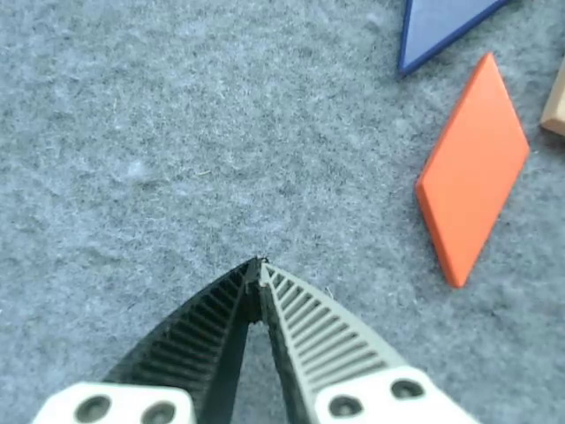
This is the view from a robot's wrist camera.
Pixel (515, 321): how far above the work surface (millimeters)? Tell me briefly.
Relative to the work surface, the height of pixel (515, 321) is 0 millimetres.
